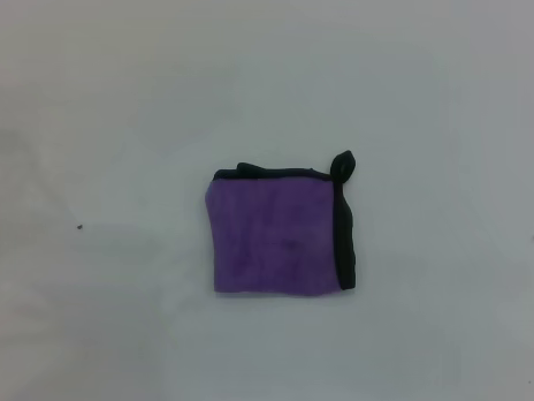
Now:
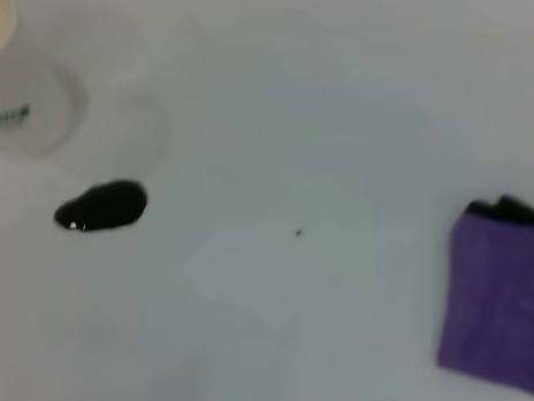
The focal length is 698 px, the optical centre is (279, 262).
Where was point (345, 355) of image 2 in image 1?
[140, 305]
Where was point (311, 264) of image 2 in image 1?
[95, 245]
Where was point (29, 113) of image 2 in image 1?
out of view
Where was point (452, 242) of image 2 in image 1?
[207, 203]
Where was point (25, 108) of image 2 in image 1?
out of view
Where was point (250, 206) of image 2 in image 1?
[31, 213]
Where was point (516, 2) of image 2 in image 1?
[216, 41]
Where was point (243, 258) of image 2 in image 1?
[32, 253]
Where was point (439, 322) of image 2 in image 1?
[210, 263]
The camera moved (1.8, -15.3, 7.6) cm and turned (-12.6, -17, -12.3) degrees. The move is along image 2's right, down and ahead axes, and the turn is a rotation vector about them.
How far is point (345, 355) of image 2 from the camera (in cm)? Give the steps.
Same point in image 1: (140, 305)
Lens distortion: small
Without the rotation = (140, 305) rotated by (12.6, 17, 12.3) degrees = (359, 143)
Shift in y = 143 - 355 = -212 px
Pixels from centre = 143 - 262 = -119 px
Depth = (focal length · move down - pixels from centre · move ahead) / shift = (698 · (-15.3) - (-119) · 7.6) / (-212) = (-10679.4 - (-904.4)) / (-212) = -9775 / (-212) = 46.1 cm
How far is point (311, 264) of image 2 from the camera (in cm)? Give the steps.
Same point in image 1: (95, 245)
Lens distortion: small
Without the rotation = (95, 245) rotated by (12.6, 17, 12.3) degrees = (327, 74)
Shift in y = 74 - 264 = -190 px
Pixels from centre = 74 - 262 = -188 px
Depth = (focal length · move down - pixels from centre · move ahead) / shift = (698 · (-15.3) - (-188) · 7.6) / (-190) = (-10679.4 - (-1428.8)) / (-190) = -9250.6 / (-190) = 48.7 cm
